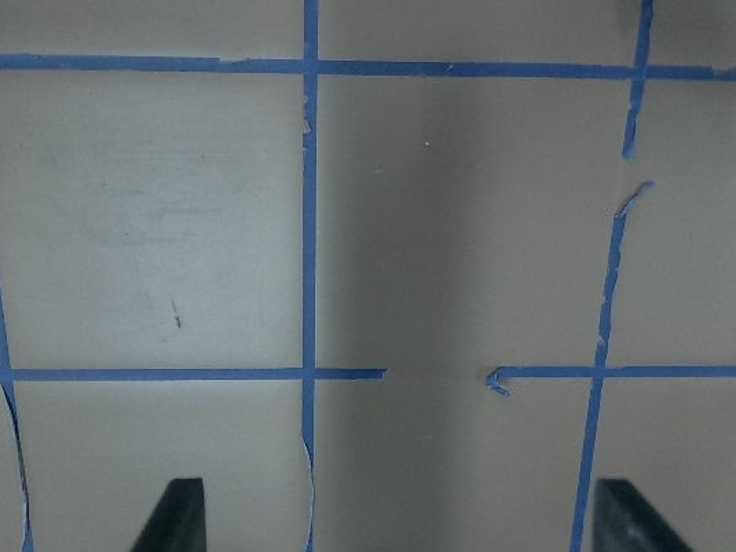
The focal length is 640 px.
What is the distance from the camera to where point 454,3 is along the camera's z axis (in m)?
0.445

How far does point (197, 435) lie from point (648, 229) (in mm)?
399

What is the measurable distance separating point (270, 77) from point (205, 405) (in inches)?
10.43

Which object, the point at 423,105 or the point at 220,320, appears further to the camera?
the point at 220,320

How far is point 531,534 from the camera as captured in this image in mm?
579

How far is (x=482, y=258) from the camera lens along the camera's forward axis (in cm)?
50.1

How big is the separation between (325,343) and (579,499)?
0.269m

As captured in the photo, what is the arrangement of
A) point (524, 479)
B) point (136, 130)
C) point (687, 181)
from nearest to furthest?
point (136, 130)
point (687, 181)
point (524, 479)

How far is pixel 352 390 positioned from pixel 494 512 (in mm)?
175

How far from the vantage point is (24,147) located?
450mm

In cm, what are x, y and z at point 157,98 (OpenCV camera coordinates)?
(-15.0, -12.7, 44.7)

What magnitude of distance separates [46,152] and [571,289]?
413 millimetres

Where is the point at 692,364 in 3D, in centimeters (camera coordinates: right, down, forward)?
(27.1, 7.3, 54.2)

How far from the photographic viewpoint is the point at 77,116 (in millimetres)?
447

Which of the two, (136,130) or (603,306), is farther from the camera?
(603,306)

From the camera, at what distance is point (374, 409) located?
0.532 metres

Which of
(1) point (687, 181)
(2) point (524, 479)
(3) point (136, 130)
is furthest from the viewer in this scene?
(2) point (524, 479)

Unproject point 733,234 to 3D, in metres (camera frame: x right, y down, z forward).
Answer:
(0.288, -0.033, 0.510)

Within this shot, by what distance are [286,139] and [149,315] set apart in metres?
0.175

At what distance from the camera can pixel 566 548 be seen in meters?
0.587

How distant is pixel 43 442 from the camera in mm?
519

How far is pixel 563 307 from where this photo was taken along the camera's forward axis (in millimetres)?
518

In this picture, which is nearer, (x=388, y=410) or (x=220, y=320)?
(x=220, y=320)
